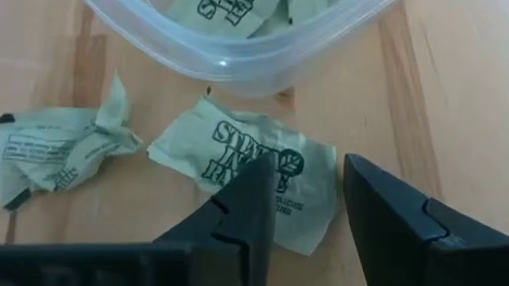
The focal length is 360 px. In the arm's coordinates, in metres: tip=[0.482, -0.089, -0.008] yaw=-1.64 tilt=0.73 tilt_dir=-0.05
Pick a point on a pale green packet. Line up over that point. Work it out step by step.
Pale green packet: pixel (53, 142)
Going straight down, the gripper lands at: (317, 174)
Gap right in the picture ≈ -0.077 m
Gap up in the picture ≈ 0.006 m
Picture right, in the arm's axes = (cos(yaw), sin(yaw)) = (cos(-1.64), sin(-1.64)) = (-0.069, -0.998)
Picture up, in the arm's axes = (-sin(yaw), cos(yaw)) = (0.998, -0.069)
Move = gap right * picture right + gap up * picture up = -0.077 * (-0.069, -0.998) + 0.006 * (0.998, -0.069) = (0.011, 0.076) m
Target = tip + move = (0.482, -0.089) + (0.011, 0.076) = (0.493, -0.013) m
Distance to move = sqrt(0.011^2 + 0.076^2) = 0.077 m
Lined up to begin with (within 0.02 m)? 0.077 >= 0.02, so no
